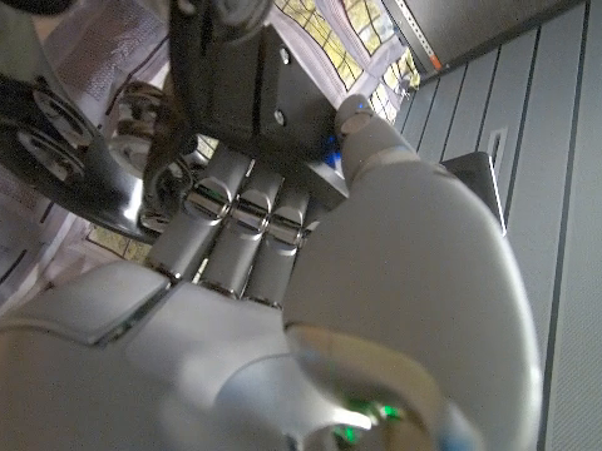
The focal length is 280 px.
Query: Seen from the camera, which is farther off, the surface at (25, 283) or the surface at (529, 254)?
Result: The surface at (529, 254)
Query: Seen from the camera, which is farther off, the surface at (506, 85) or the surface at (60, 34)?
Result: The surface at (506, 85)
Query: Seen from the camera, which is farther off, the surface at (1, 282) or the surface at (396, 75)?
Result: The surface at (396, 75)
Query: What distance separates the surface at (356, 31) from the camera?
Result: 38.1 inches
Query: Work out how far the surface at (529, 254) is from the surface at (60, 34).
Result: 62.1 inches
